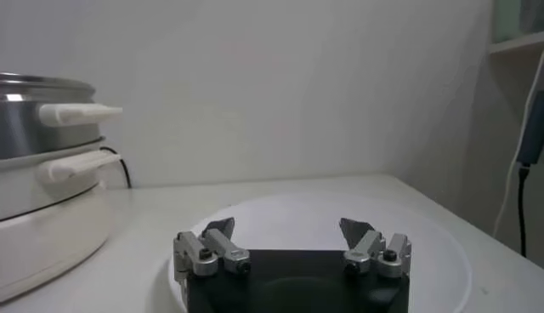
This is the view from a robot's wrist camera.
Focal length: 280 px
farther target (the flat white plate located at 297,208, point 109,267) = flat white plate located at 297,208
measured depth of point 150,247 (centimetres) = 40
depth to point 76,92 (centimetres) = 34
